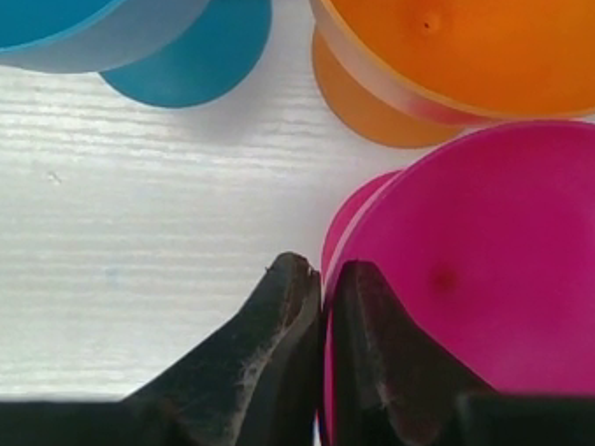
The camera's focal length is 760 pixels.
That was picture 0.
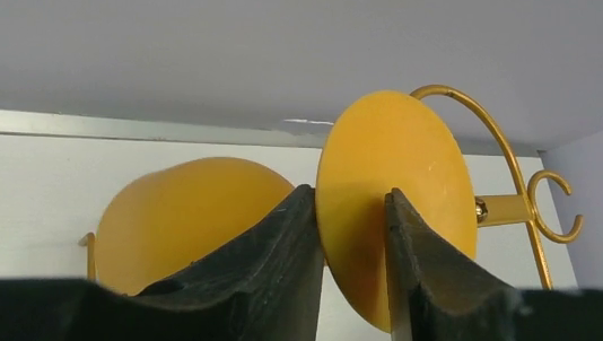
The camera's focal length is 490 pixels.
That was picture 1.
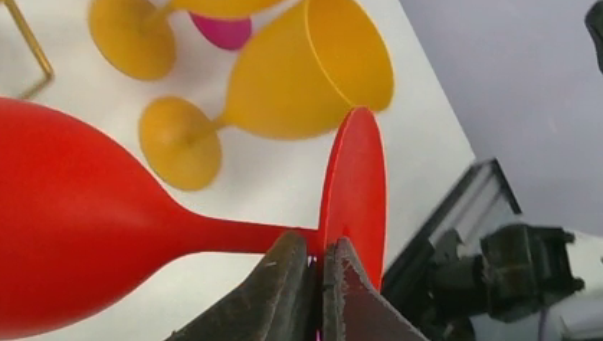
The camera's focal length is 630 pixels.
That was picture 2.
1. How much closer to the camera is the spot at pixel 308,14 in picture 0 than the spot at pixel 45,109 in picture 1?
168 mm.
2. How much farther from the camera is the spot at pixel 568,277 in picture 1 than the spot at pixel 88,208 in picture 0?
463 mm.
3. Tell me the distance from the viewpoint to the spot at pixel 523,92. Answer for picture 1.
Approx. 557 mm.
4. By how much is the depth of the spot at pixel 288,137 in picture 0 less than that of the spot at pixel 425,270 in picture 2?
364 mm.
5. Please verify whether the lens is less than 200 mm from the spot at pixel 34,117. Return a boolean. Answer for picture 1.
False
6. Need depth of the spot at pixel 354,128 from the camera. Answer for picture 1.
Approx. 145 mm.
